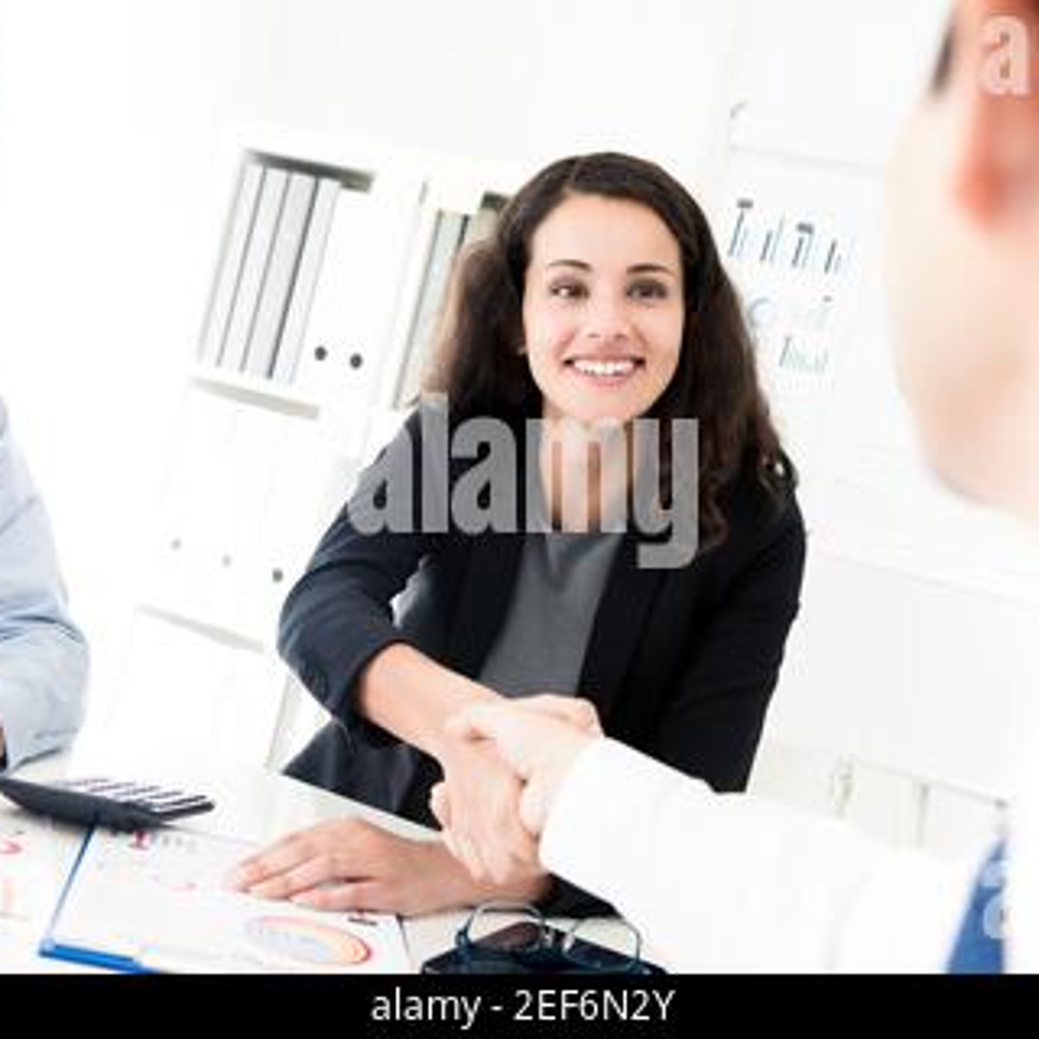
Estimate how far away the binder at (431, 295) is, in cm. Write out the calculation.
Edge pixels: (455, 212), (404, 406)
Real size: about 39.6 cm
Apparent size = sqrt((455 - 404)^2 + (406 - 212)^2) = 201 px
Focal length: about 1350 px
Depth = focal length * real size / apparent size = 1350 * 39.6 / 201 = 266.0 cm
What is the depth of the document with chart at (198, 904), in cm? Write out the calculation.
Edge pixels: (41, 941), (407, 941)
Real size: about 25.4 cm
Apparent size = 407 - 41 = 366 px
Depth = focal length * real size / apparent size = 1350 * 25.4 / 366 = 93.7 cm
